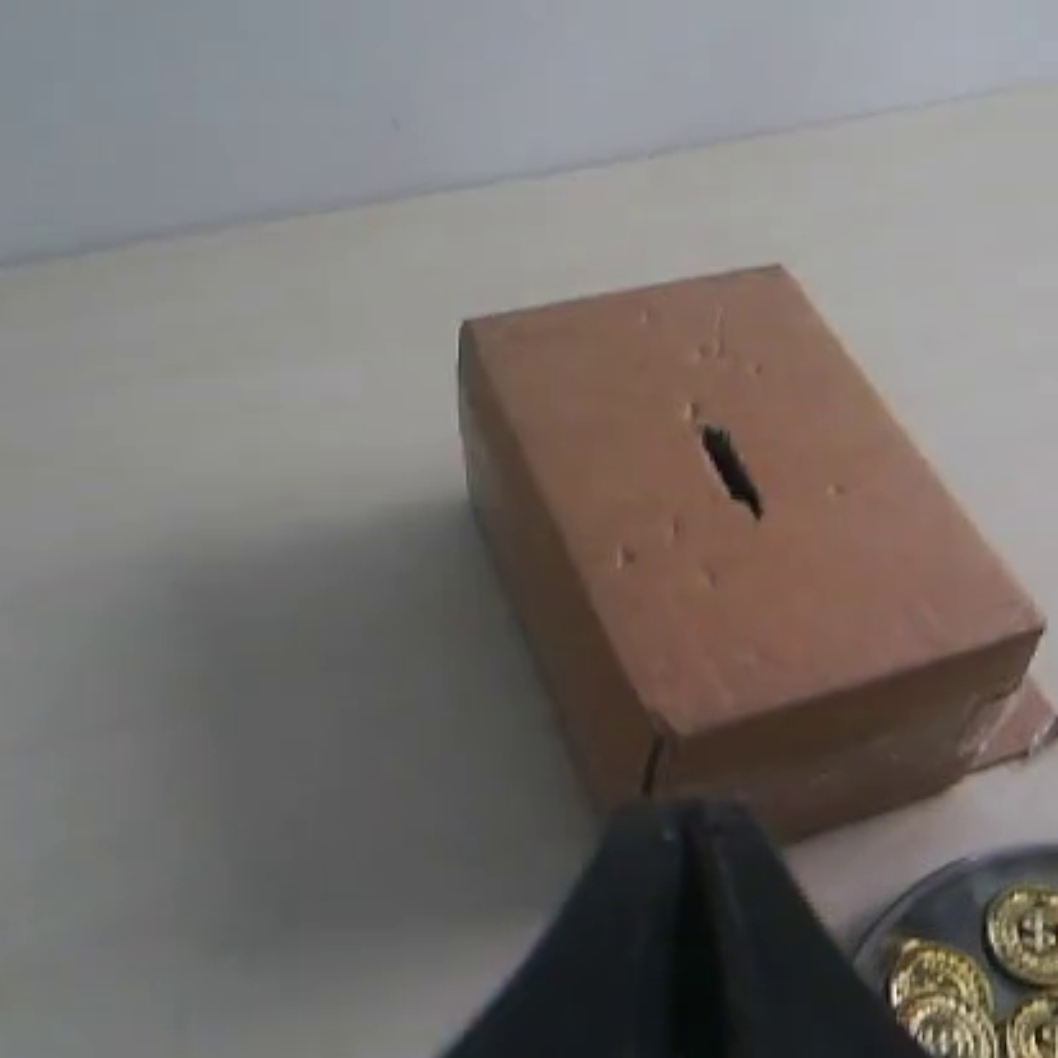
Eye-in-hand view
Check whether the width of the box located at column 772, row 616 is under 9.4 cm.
No
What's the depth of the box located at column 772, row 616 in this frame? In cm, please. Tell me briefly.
Estimated at 38.3 cm.
